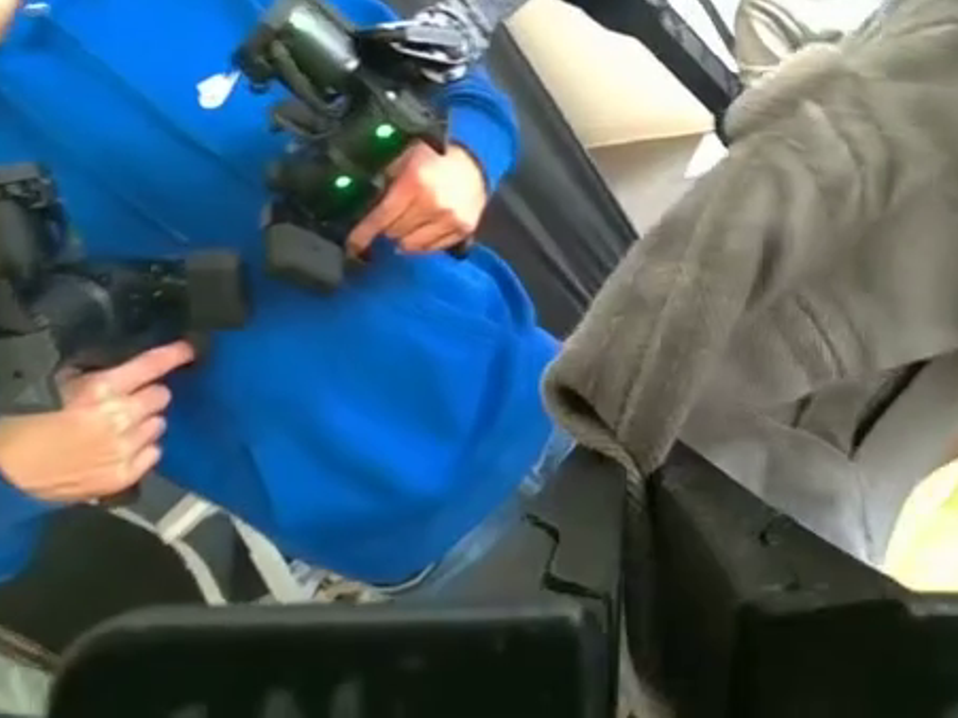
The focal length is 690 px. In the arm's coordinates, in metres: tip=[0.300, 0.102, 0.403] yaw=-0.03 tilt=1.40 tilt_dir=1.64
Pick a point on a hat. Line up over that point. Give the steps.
Hat: at (878, 253)
Going straight down, the gripper lands at: (633, 454)
Error right in the image: about 0.050 m
Error up in the image: about 0.029 m
Image right, in the arm's axes = (cos(yaw), sin(yaw)) = (cos(-0.03), sin(-0.03)) = (1.000, -0.030)
Image up, in the arm's axes = (-sin(yaw), cos(yaw)) = (0.030, 1.000)
Move = error right * image right + error up * image up = 0.050 * (1.000, -0.030) + 0.029 * (0.030, 1.000) = (0.051, 0.028) m
Target = tip + move = (0.300, 0.102) + (0.051, 0.028) = (0.351, 0.130) m
Distance to move = sqrt(0.051^2 + 0.028^2) = 0.058 m
Lined up before moving (within 0.02 m)? 0.058 >= 0.02, so no
